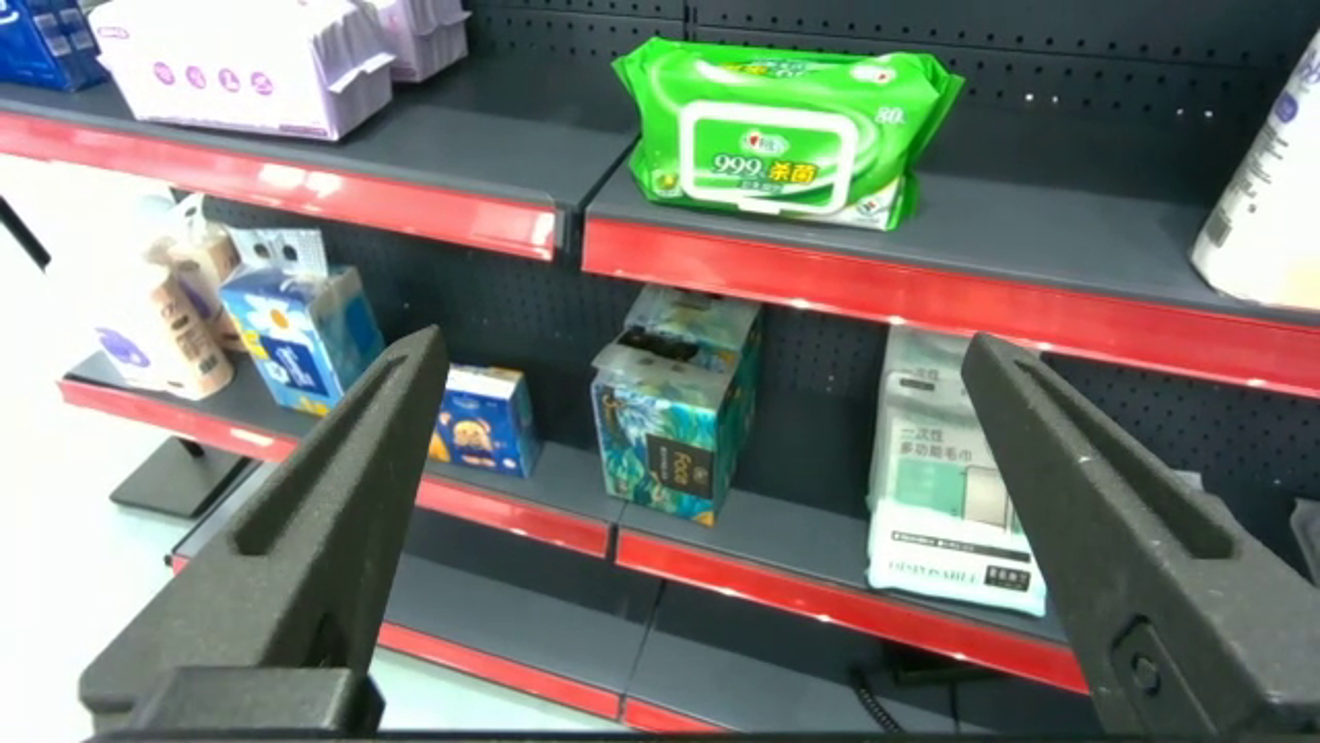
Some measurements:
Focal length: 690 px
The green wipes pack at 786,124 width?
From the image, the width of the green wipes pack at 786,124 is estimated at 107 millimetres.
